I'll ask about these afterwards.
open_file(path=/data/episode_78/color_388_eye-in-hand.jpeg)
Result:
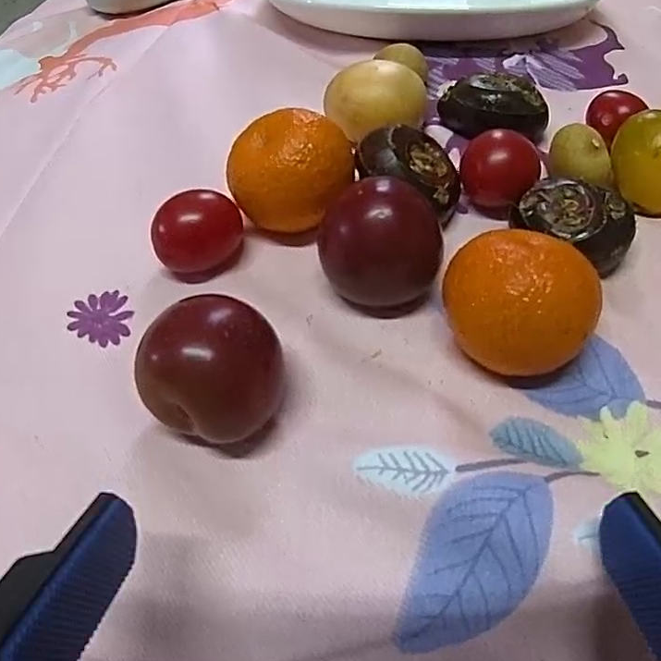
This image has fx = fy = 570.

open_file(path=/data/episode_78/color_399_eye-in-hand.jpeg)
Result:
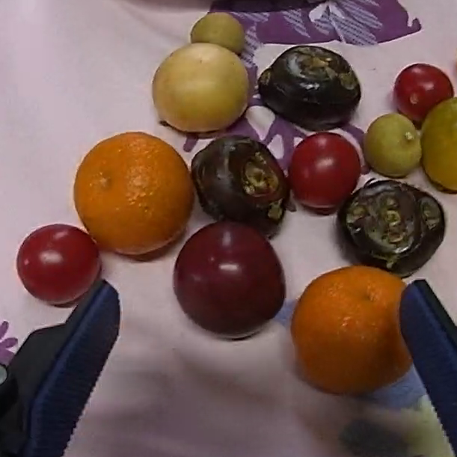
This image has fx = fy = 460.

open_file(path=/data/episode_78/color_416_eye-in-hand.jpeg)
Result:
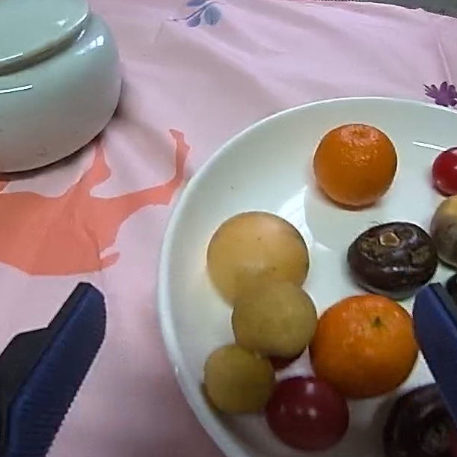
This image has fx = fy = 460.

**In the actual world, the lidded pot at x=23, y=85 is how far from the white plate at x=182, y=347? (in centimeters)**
I get 16.8 centimeters.

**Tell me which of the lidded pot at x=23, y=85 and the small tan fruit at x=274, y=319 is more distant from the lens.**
That would be the lidded pot.

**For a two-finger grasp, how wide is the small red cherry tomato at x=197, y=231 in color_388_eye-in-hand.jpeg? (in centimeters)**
Around 3.3 centimeters, I'd say.

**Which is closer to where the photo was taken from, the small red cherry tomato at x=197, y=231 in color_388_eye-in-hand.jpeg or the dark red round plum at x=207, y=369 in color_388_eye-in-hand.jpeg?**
Pretty sure it's the dark red round plum.

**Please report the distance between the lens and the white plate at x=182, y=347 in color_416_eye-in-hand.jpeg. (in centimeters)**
I'd say 16.3 centimeters.

